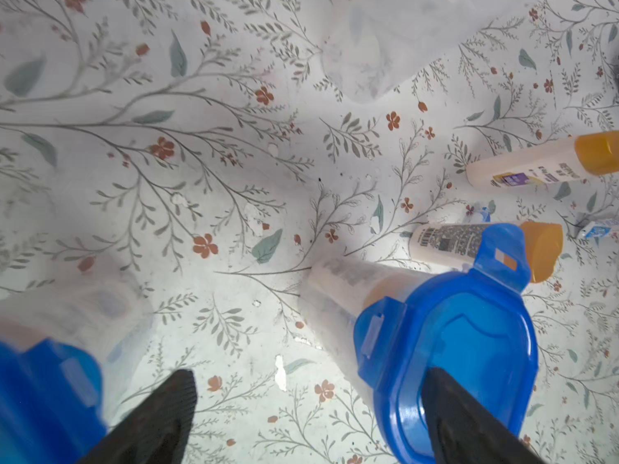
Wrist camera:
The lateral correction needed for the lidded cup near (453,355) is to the right.
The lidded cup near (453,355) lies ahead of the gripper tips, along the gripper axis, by 1.9 centimeters.
